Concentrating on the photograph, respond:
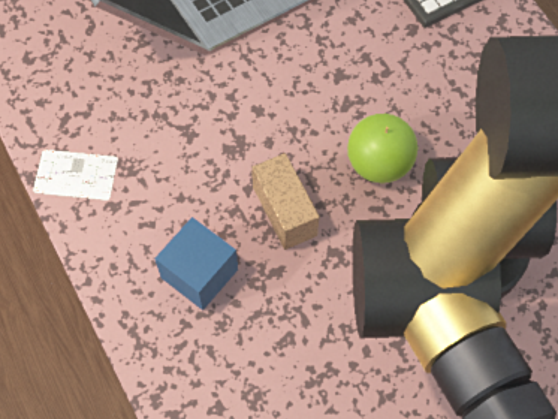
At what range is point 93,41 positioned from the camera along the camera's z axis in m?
1.10

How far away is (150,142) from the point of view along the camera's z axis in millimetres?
1046

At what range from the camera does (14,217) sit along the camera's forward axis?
1.74 m

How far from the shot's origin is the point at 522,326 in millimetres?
958

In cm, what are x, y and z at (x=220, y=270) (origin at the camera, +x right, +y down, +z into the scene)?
(-5.9, 6.1, 92.7)

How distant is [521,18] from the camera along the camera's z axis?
3.673ft

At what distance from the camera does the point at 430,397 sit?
927 mm

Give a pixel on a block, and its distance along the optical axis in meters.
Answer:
(196, 264), 0.923 meters

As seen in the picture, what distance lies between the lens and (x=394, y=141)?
970mm

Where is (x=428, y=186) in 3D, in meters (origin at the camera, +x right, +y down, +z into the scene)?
(0.146, -0.023, 0.896)

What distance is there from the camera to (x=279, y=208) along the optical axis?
37.59 inches
